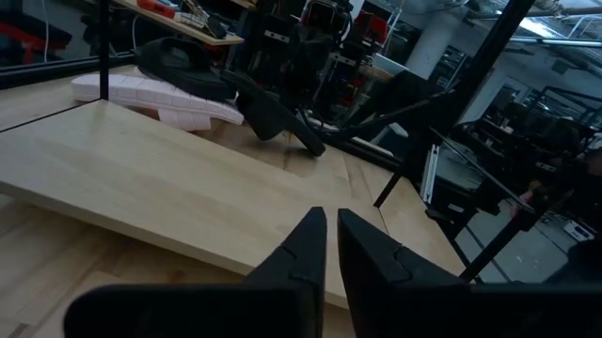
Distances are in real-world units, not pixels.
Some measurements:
The distance from pixel (50, 118) to pixel (569, 293) is 40.1 centimetres.
The camera is separated from the black slide at pixel (183, 60) by 57.1 centimetres.
Subtracting the depth of pixel (278, 267) from that of pixel (197, 36) gives 175.1 centimetres.
From the viewpoint of this photo, pixel (50, 118) is 30.6 centimetres away.
